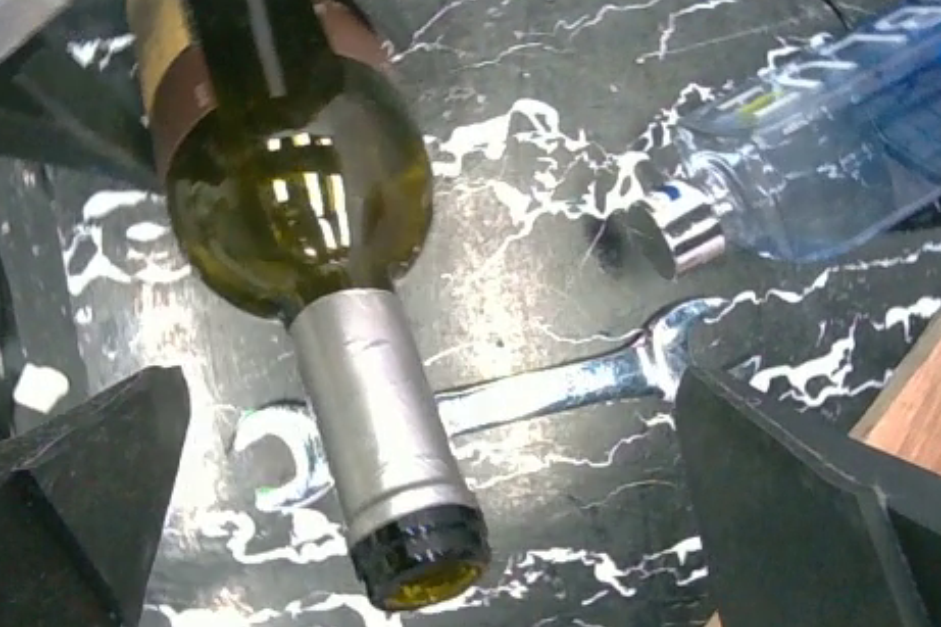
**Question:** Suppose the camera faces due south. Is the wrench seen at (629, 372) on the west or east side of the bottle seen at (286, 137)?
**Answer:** west

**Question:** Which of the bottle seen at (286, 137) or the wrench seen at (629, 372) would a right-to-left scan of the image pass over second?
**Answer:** the bottle

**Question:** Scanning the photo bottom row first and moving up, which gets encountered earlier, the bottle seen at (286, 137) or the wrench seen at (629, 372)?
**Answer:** the wrench

